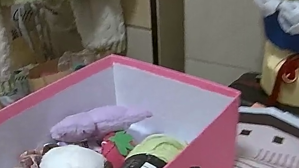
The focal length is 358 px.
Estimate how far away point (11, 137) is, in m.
0.42
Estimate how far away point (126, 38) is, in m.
1.42
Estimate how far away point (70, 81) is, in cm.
46.6
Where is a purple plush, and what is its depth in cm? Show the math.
Location: (98, 122)
Edge pixels: (51, 137), (146, 109)
Span in pixels = √((146 − 51)² + (137 − 109)²) = 99 px
Real span ≈ 13.5 cm
Depth = focal length × real span ÷ span in pixels = 358 × 13.5 ÷ 99 = 48.8 cm
